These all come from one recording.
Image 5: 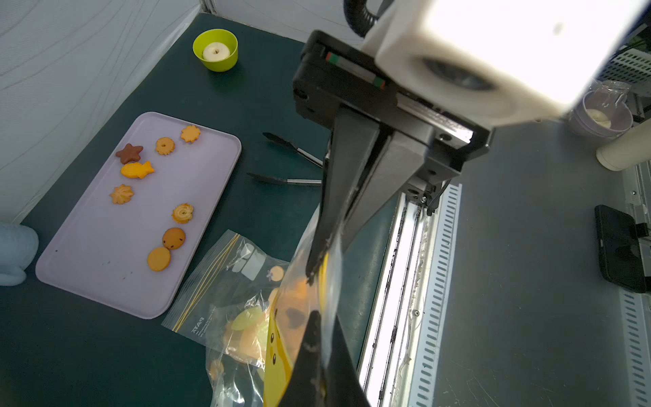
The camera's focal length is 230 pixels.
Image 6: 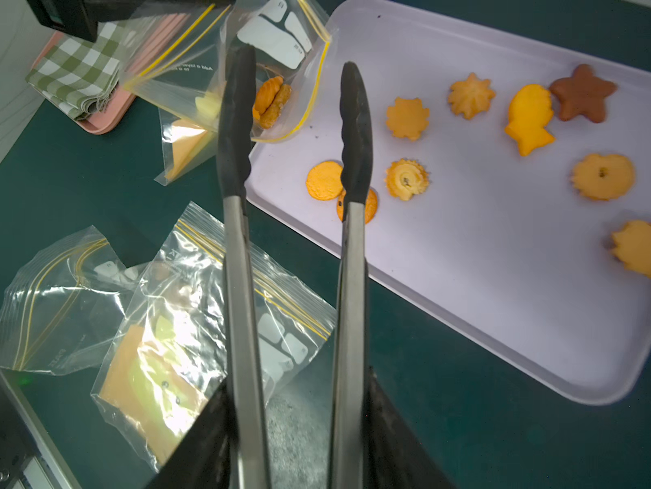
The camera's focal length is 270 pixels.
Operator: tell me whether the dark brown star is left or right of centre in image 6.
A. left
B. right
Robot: B
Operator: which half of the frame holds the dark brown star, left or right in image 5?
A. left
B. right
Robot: A
